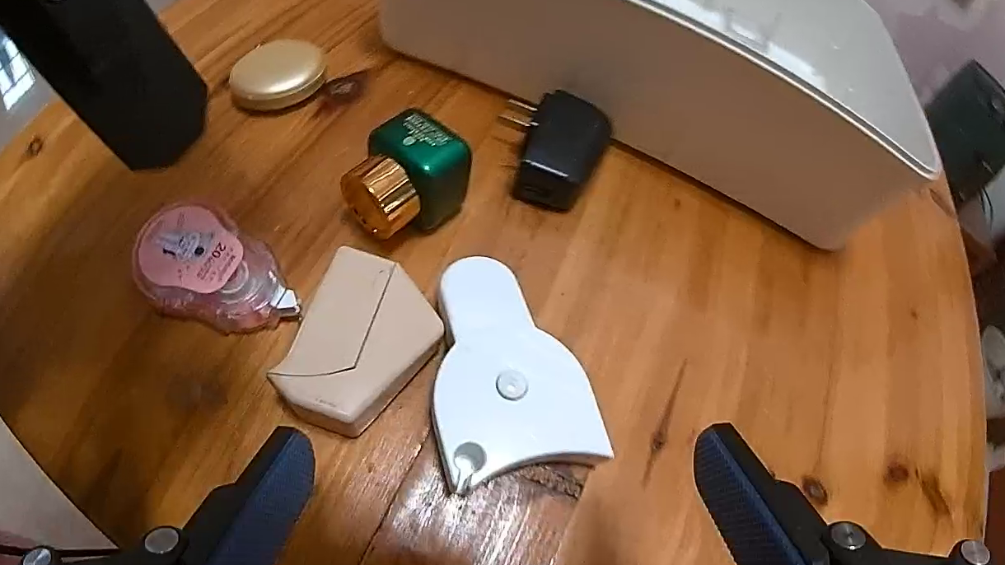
If the arm slides the black plug adapter near (568, 137) to the left in the image, does that move it toward or away from the gold cap near (380, 196)? Return JSON.
Answer: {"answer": "toward"}
If this photo were cropped to just its right half, would most of the white organizer box near (751, 73) survive the crop? Return JSON.
Answer: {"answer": "yes"}
If the black plug adapter near (568, 137) drifted to the left in the image and the gold cap near (380, 196) didn't move, would the two get closer horizontally? Return JSON.
Answer: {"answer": "yes"}
